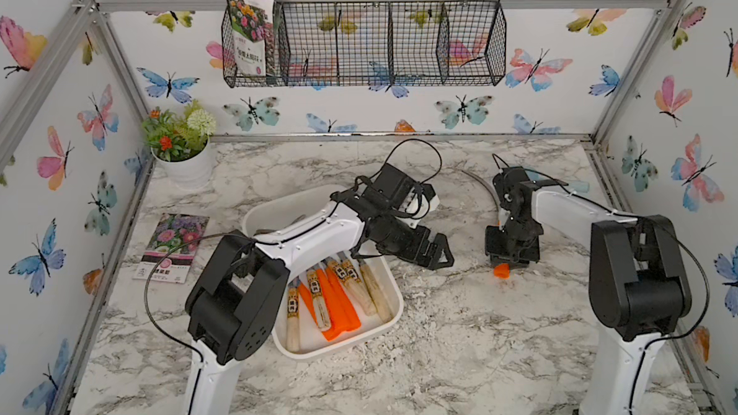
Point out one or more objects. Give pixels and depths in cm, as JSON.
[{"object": "seed packet in basket", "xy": [250, 16], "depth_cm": 89.3}, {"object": "potted artificial flower plant", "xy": [178, 141], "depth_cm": 102.0}]
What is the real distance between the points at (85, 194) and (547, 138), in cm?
113.3
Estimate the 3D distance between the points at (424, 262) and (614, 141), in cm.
73.9
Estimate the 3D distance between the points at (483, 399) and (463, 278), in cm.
23.8
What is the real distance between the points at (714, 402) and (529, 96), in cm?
73.0
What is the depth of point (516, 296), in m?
0.956
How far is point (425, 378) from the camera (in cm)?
85.2
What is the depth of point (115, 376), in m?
0.854
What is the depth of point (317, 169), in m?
1.171
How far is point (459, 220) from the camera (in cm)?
107.0
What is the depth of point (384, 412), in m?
0.814
